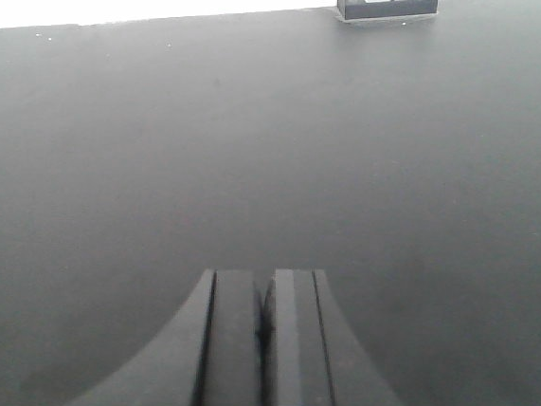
depth of pixel (206, 153)
(in centimetres) No need to be exact. Tell me briefly.
=> About 43 centimeters from the camera.
Tell me if pixel (242, 399) is beyond 10 centimeters from the camera. Return a boolean.
=> False
Pixel (507, 136) and pixel (523, 221): which of them is farther from the lens? Tell me briefly.
=> Pixel (507, 136) is further.
Can you tell how far pixel (98, 125) is from the camera (centimetres)? No need to be exact. Tell me briefly.
=> Roughly 49 centimeters.
Depth order question: does pixel (191, 385) come after pixel (325, 203) going away from the camera? Return a boolean.
=> False
